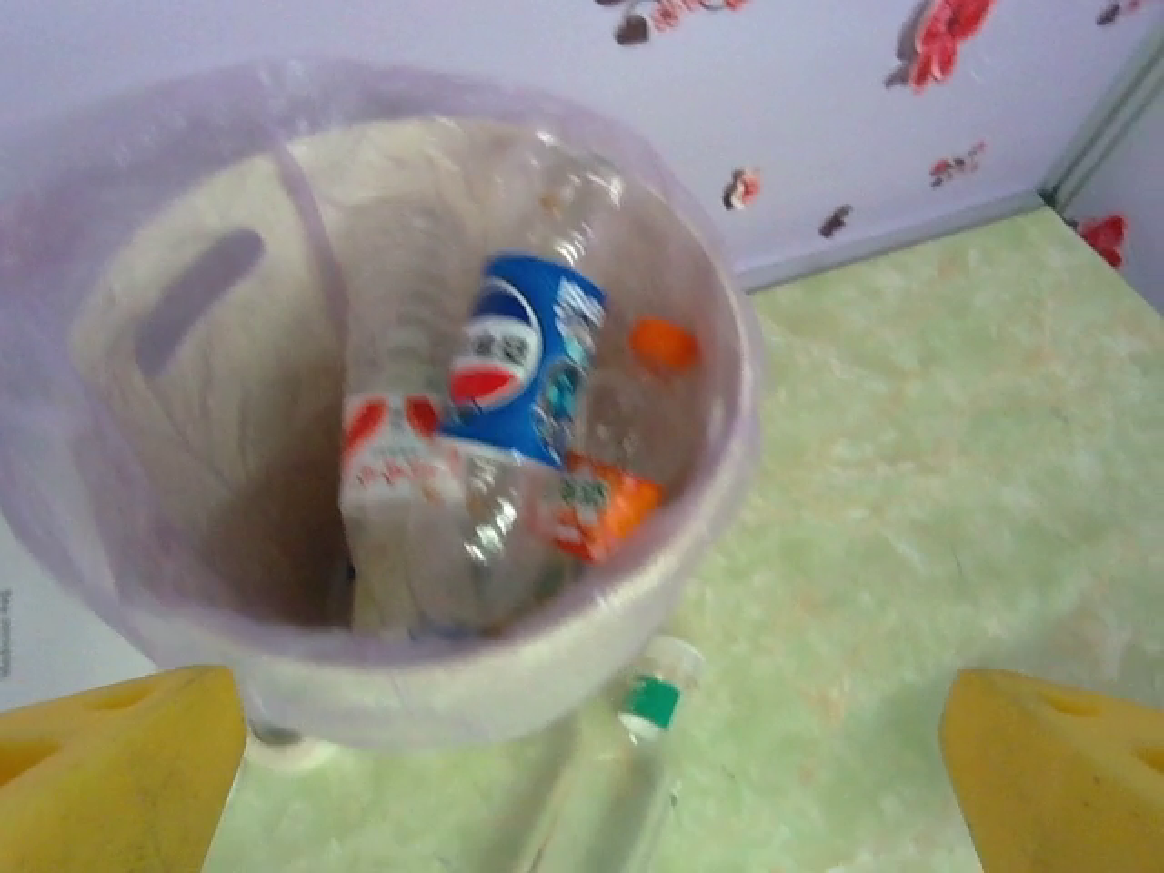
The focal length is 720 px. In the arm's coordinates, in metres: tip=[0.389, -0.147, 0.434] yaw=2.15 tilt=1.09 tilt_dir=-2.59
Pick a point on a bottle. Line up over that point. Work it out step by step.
Bottle: at (608, 808)
Where the gripper would land: (554, 844)
Error right in the image ≈ 0.034 m
Error up in the image ≈ 0.021 m
Image right, in the arm's axes = (cos(yaw), sin(yaw)) = (cos(2.15), sin(2.15)) = (-0.547, 0.837)
Image up, in the arm's axes = (-sin(yaw), cos(yaw)) = (-0.837, -0.547)
Move = error right · image right + error up · image up = 0.034 · (-0.547, 0.837) + 0.021 · (-0.837, -0.547) = (-0.036, 0.017) m
Target = tip + move = (0.389, -0.147) + (-0.036, 0.017) = (0.353, -0.130) m
Length of the move = √((-0.036)² + 0.017²) = 0.040 m
Lined up before the move (within 0.02 m)? 0.040 ≥ 0.02, so no
